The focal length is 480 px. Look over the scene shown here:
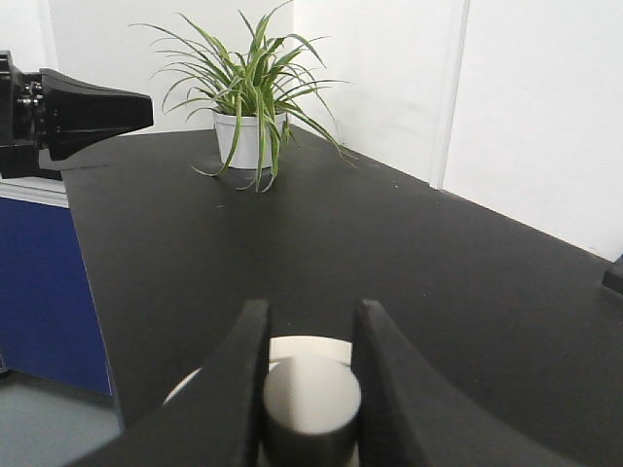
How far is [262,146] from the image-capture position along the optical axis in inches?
39.94

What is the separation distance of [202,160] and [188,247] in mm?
498

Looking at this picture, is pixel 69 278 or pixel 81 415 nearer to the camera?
pixel 69 278

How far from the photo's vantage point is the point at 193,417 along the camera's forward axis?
7.2cm

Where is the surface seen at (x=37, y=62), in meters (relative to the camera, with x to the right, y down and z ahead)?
(-1.019, -0.572, 1.782)

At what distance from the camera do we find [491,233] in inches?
33.81

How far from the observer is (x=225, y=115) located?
3.623 ft

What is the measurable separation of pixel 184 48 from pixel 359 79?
20.76 inches

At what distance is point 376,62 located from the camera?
120.8cm

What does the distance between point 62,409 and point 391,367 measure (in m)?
1.607

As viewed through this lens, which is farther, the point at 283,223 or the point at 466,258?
the point at 283,223

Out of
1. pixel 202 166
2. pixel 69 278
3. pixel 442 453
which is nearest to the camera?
pixel 442 453

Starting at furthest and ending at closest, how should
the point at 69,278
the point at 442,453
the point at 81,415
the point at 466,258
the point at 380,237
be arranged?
the point at 81,415 > the point at 69,278 > the point at 380,237 > the point at 466,258 > the point at 442,453

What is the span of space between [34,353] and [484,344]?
1.376 metres

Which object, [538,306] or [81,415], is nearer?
[538,306]

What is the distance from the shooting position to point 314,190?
103.5cm

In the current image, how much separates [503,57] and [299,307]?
61.1cm

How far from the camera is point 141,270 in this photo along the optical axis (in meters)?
0.691

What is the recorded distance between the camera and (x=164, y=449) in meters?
0.065

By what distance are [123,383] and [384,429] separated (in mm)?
471

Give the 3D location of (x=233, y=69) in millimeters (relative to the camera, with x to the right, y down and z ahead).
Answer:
(-185, -342, 1112)

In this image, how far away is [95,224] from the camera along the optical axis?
0.838 metres

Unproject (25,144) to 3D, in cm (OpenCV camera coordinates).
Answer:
(-16.3, -4.1, 27.3)
